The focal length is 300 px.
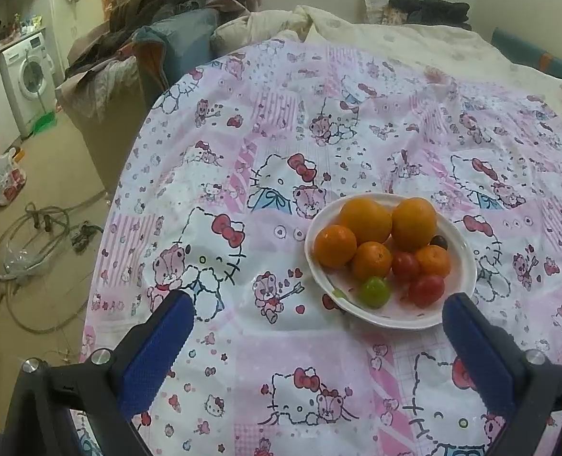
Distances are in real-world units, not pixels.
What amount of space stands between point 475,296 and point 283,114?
43.8cm

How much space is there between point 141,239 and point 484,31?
6.178ft

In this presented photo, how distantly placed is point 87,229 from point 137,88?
2.173ft

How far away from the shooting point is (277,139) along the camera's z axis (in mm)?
482

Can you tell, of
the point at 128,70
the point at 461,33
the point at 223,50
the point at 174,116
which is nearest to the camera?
the point at 174,116

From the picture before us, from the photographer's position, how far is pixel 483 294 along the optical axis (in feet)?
0.888

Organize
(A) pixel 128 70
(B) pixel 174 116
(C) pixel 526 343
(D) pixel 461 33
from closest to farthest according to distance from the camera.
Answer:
(C) pixel 526 343, (B) pixel 174 116, (A) pixel 128 70, (D) pixel 461 33

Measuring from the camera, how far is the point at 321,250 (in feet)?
0.944

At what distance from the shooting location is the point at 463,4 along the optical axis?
3.285ft

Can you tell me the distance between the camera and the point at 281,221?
342 mm

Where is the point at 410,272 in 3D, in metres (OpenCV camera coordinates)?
(0.131, 0.047, 0.280)

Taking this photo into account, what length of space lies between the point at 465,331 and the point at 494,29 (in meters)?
1.855

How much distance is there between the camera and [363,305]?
0.277 meters

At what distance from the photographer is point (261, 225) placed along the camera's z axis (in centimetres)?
33.3

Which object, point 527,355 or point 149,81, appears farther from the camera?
point 149,81

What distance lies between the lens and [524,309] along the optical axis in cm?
24.7

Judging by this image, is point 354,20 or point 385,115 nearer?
point 385,115

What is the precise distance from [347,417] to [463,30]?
1529 millimetres

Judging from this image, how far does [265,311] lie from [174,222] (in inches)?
6.06

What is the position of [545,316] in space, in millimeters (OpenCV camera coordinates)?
(309, 115, 234)

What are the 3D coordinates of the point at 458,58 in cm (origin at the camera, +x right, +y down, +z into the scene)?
(71.0, -69.5, 89.5)

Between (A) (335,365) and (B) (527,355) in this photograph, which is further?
(A) (335,365)

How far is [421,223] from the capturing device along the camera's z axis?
11.89 inches
